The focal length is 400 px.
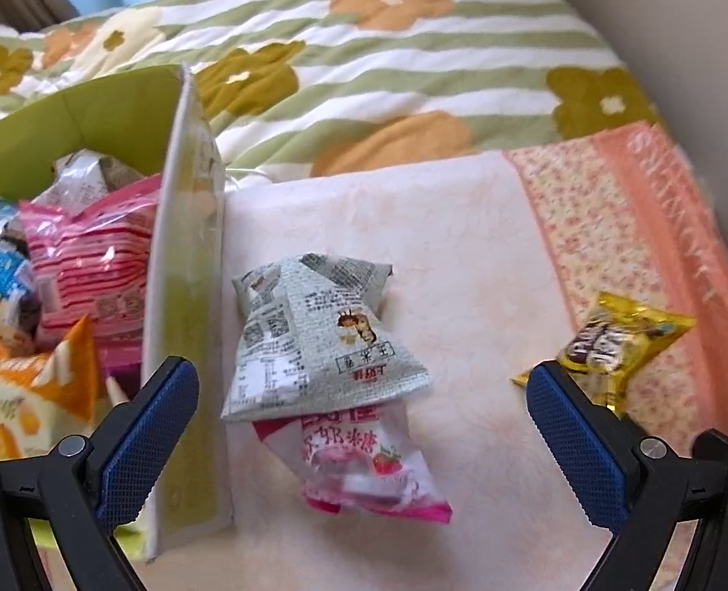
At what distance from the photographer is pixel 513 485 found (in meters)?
0.239

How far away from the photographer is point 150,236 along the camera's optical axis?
219 mm

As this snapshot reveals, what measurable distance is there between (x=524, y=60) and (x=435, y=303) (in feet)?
2.219

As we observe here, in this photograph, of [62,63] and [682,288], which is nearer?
[682,288]

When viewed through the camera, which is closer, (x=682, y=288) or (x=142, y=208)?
(x=142, y=208)

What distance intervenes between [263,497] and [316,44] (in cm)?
81.4

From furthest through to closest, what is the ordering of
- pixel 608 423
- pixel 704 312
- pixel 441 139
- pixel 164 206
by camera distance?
pixel 441 139 > pixel 704 312 > pixel 164 206 > pixel 608 423

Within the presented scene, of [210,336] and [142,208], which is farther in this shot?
[210,336]

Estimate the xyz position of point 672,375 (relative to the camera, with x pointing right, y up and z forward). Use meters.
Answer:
(0.254, -0.075, 0.257)

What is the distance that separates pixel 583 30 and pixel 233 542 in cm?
113.9

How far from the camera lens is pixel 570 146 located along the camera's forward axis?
37.0 centimetres

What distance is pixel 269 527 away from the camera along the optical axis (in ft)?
0.767

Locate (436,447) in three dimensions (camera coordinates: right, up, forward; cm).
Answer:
(4.8, -10.2, 25.3)

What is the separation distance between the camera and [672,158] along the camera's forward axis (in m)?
0.308

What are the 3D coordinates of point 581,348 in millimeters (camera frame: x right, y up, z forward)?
(139, -37, 231)

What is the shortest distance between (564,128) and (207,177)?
0.601m

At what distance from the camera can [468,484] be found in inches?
9.48

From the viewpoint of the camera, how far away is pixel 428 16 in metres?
0.753

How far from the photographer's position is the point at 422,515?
0.654 ft

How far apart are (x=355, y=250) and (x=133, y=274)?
171mm

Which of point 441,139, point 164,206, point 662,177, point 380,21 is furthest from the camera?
point 380,21

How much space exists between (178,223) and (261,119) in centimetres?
49.7

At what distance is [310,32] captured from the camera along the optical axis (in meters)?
0.737
